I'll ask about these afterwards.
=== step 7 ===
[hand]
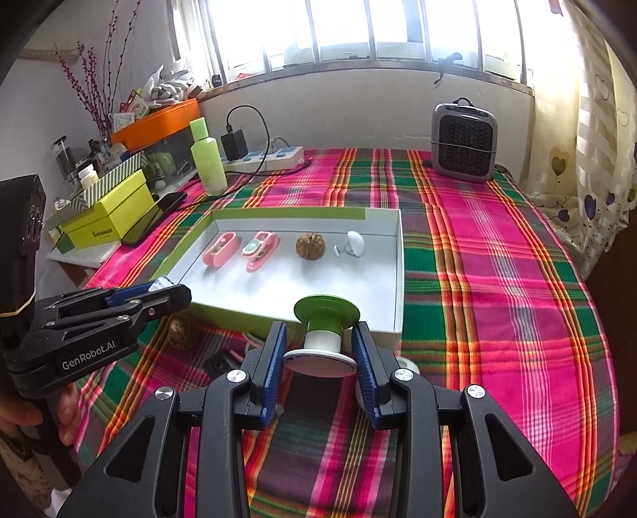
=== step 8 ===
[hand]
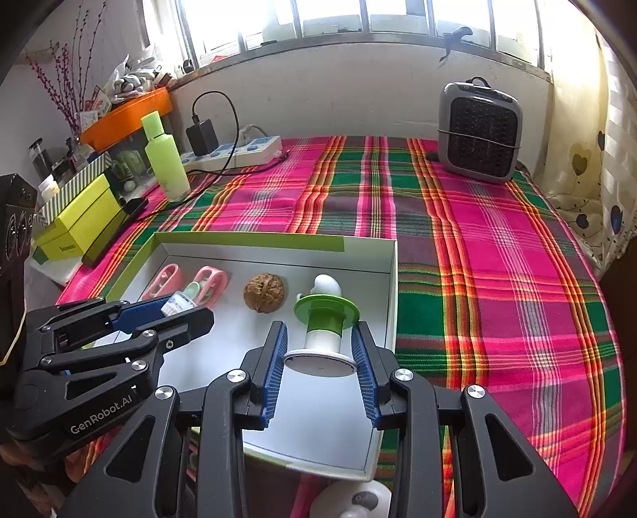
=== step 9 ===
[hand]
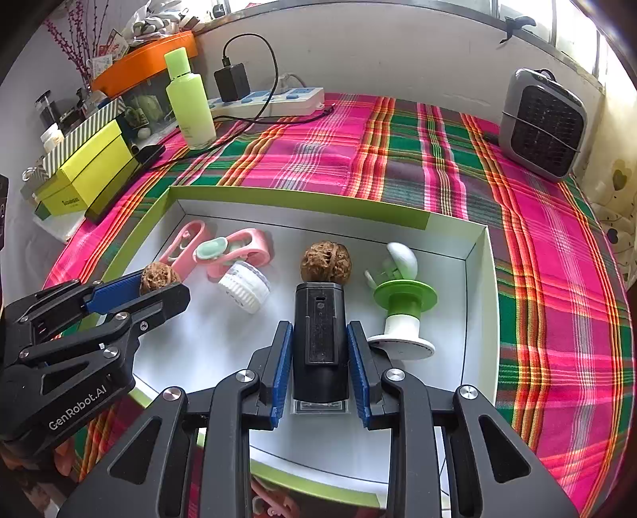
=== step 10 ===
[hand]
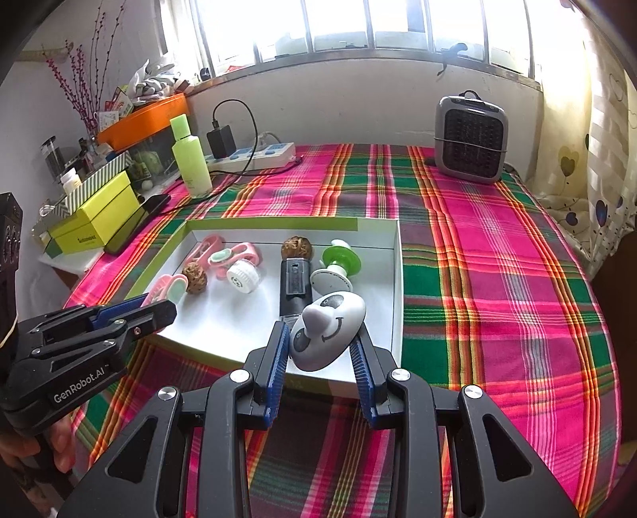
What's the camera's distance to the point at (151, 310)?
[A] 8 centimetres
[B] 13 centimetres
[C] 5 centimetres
B
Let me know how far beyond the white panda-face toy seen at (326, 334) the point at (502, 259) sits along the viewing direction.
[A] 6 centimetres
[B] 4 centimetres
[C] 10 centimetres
C
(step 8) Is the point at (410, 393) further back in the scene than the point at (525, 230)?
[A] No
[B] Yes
A
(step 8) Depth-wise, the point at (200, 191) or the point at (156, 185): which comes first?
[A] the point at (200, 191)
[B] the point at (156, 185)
A
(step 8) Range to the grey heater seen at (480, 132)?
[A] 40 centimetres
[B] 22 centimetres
B
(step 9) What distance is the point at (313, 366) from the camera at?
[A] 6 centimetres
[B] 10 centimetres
B
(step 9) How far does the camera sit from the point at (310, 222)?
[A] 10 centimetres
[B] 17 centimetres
B
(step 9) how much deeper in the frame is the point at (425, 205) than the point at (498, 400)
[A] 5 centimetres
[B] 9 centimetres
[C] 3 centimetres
B
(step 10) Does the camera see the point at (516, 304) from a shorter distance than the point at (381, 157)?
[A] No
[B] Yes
B
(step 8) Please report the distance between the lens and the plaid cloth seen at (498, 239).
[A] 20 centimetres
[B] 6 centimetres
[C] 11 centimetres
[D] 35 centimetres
A
